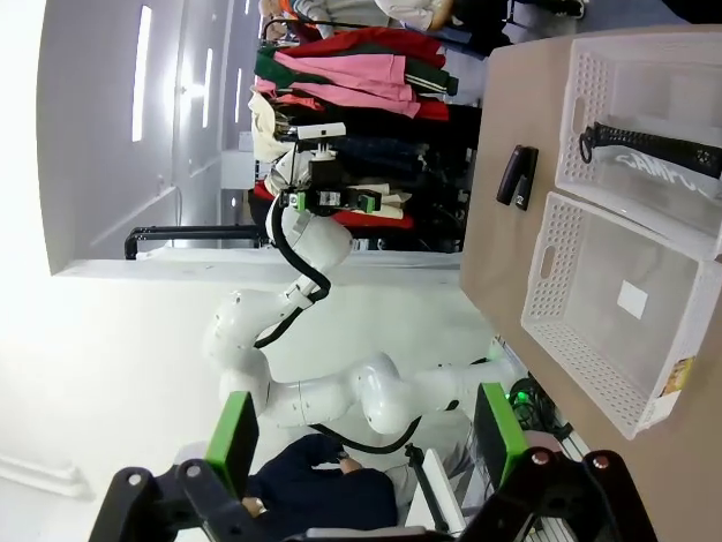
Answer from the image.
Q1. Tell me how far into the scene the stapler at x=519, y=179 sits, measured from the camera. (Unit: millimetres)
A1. 730 millimetres

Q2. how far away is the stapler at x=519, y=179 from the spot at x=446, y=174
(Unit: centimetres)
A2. 173.2 centimetres

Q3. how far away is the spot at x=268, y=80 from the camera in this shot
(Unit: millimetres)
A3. 1767 millimetres

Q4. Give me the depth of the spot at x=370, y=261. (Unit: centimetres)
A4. 240.4 centimetres

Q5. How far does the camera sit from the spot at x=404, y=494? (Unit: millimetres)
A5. 1862 millimetres

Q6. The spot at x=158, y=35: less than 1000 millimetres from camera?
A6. No

